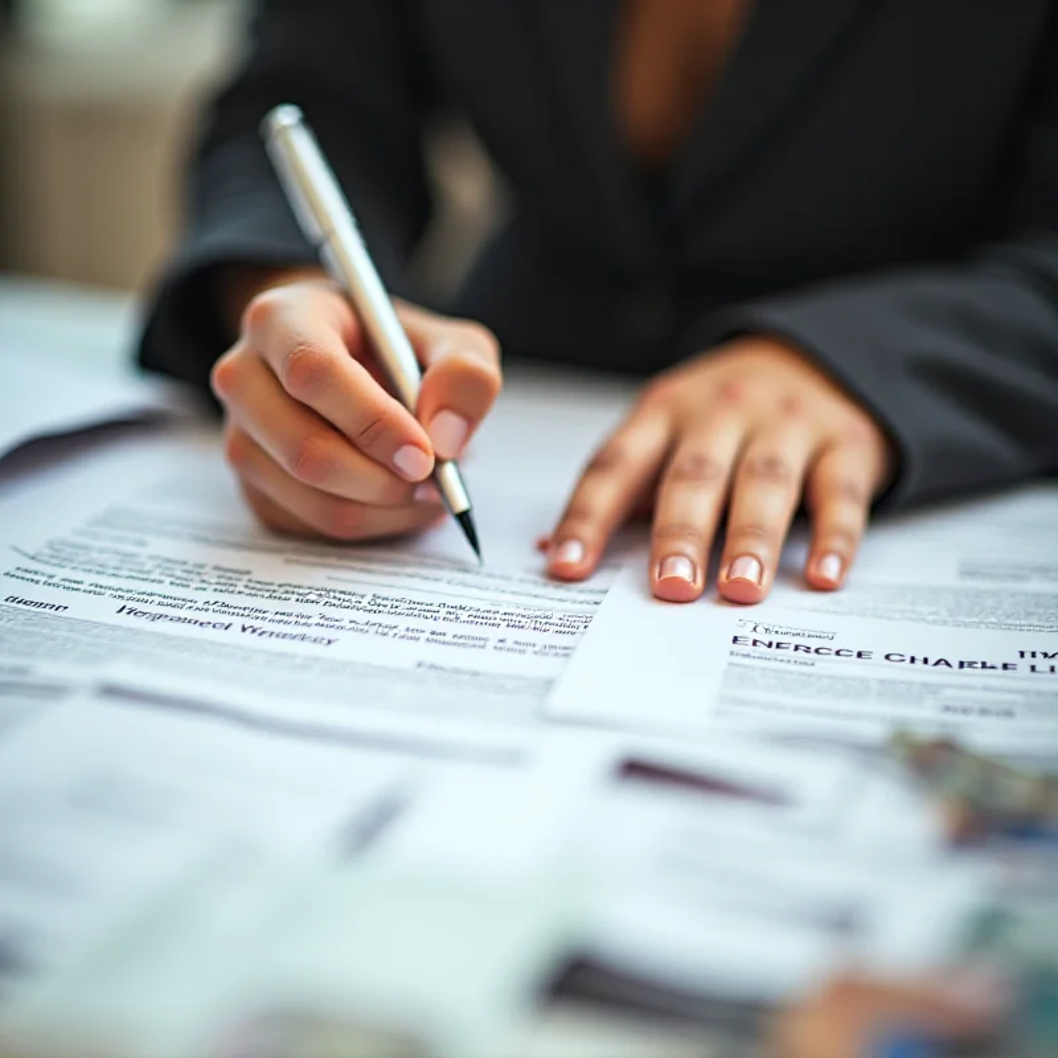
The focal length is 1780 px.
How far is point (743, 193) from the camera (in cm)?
60.4
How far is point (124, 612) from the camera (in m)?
0.404
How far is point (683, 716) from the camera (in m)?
0.363
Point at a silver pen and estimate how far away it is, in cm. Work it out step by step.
Location: (352, 274)
Edges: (277, 107), (479, 560)
Size in the image = √((479 − 277)² + (560 − 107)²) = 496 px
Actual size ≈ 13.0 cm
Distance = focal length × actual size ÷ size in the image = 1780 × 13.0 ÷ 496 = 46.7 cm
